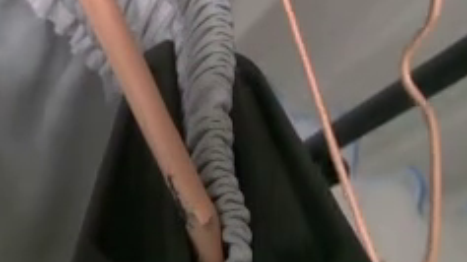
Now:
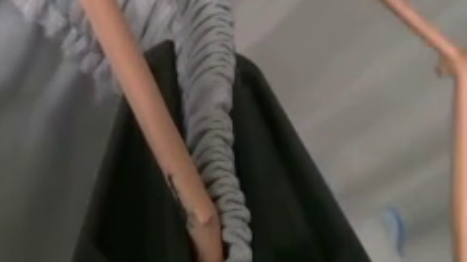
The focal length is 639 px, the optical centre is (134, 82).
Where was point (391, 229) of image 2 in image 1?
[412, 187]
